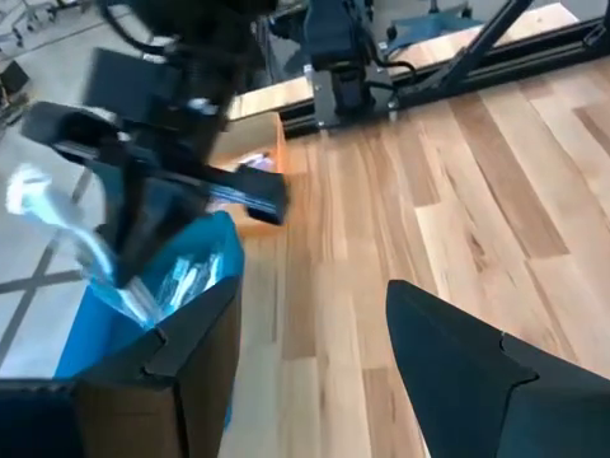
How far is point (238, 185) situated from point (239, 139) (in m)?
0.428

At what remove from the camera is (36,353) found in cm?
169.5

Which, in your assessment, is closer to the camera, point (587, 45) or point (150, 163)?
point (150, 163)

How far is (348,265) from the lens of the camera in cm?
49.3

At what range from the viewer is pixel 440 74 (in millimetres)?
624

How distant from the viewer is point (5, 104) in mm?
3543

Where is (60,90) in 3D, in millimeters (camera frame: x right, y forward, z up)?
(-2162, 3489, 1220)

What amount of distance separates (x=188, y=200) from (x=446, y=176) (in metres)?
0.381

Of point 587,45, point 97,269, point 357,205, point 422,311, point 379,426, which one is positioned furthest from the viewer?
point 587,45

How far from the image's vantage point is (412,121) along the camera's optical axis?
633 millimetres

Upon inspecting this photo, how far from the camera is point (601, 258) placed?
0.418 metres

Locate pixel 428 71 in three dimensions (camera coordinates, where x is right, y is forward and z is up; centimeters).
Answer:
(19.7, 67.2, 25.1)

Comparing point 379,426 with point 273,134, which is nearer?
point 379,426

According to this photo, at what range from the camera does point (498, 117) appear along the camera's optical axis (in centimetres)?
58.8

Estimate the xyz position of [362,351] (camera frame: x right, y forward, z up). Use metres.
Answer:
(0.058, 0.419, -0.124)

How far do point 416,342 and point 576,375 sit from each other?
31 millimetres

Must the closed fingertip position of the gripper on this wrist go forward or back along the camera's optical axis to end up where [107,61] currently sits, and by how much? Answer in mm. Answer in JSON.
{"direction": "forward", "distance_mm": 117}

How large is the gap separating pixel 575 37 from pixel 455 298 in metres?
0.474

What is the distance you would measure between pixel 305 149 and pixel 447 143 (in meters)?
0.212

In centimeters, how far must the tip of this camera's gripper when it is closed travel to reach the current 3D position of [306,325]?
35.5

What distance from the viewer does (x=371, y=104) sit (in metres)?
0.648

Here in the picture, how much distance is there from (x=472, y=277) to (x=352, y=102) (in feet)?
1.099

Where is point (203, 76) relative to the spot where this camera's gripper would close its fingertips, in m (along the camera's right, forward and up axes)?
(-0.070, 0.159, 0.121)

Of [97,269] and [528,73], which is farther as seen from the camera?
[528,73]

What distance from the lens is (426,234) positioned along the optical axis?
49.1cm

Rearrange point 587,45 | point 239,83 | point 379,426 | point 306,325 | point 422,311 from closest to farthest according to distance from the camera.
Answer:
point 422,311 → point 239,83 → point 379,426 → point 306,325 → point 587,45

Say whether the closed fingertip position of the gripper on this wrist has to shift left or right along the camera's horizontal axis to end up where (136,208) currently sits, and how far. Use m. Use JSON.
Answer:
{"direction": "left", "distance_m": 0.114}
